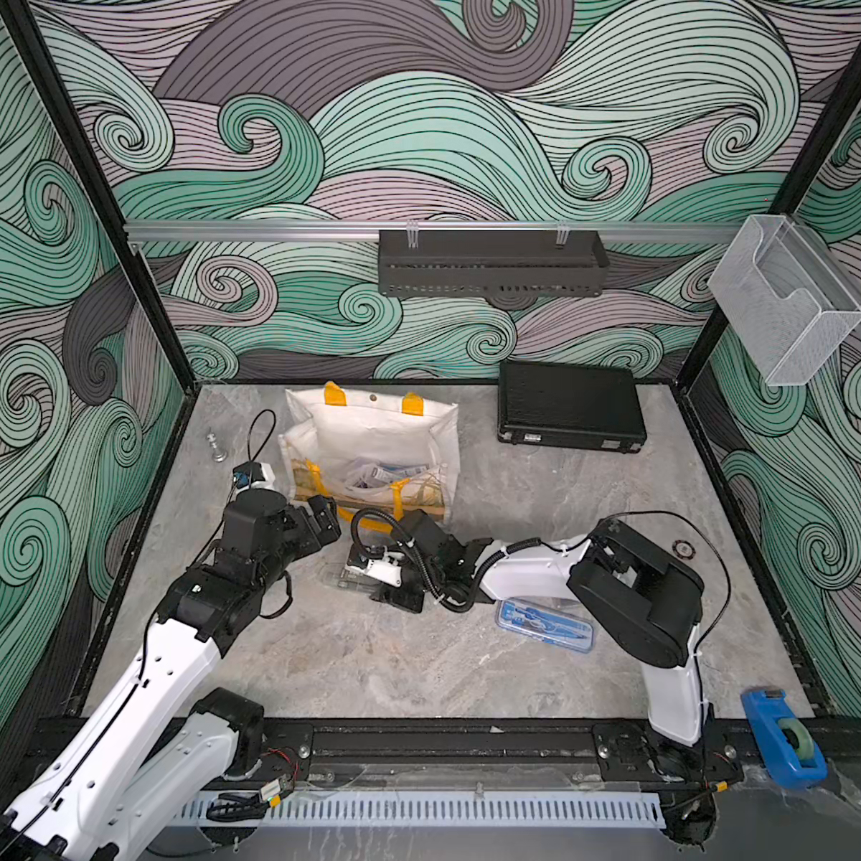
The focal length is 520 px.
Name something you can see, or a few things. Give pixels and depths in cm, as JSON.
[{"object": "small silver bolt", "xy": [219, 457], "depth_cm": 108.5}]
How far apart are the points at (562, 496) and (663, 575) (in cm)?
51.5
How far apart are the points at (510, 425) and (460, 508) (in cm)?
20.2
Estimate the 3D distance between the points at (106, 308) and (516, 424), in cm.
81.6
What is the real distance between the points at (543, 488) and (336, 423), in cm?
43.6
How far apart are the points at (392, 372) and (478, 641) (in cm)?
65.2
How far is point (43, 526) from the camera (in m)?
0.80
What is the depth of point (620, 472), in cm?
107.8
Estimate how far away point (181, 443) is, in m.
1.13
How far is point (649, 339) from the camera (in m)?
1.20
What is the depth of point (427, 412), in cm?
90.7
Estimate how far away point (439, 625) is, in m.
0.88
